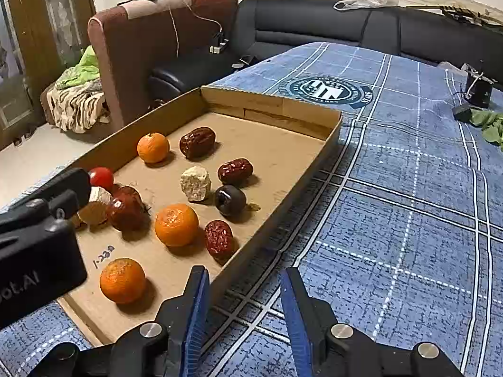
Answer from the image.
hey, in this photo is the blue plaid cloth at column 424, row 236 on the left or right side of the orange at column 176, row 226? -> right
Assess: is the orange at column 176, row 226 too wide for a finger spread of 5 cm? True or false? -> false
